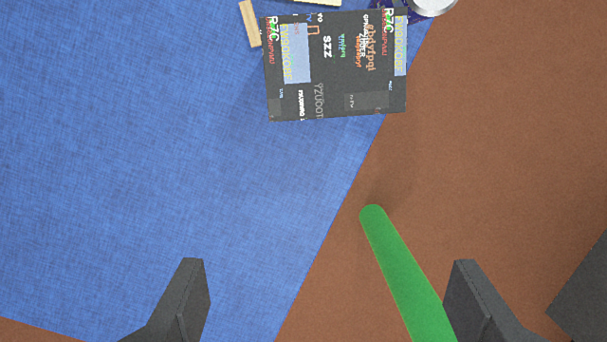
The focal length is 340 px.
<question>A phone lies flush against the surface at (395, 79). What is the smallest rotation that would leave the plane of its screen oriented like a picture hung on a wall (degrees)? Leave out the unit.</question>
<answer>90</answer>
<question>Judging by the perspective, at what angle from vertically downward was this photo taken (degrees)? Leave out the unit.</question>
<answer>17</answer>
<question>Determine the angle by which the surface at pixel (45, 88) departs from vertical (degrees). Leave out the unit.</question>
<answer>90</answer>
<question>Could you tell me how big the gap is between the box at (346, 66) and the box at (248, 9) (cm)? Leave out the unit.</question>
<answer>1.3</answer>
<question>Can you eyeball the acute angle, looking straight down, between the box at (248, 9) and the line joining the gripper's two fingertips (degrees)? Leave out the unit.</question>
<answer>75</answer>
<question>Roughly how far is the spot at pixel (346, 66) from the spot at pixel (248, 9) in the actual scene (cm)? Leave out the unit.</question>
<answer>20.9</answer>
